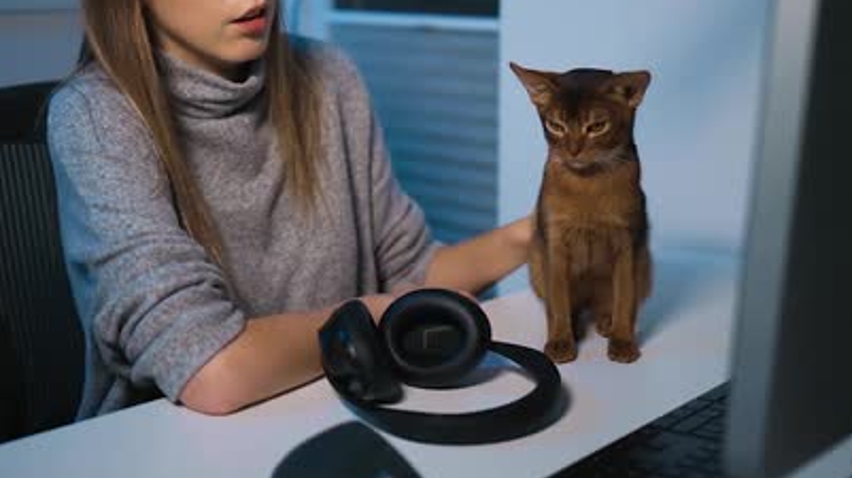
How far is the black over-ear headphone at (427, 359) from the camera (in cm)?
75.5
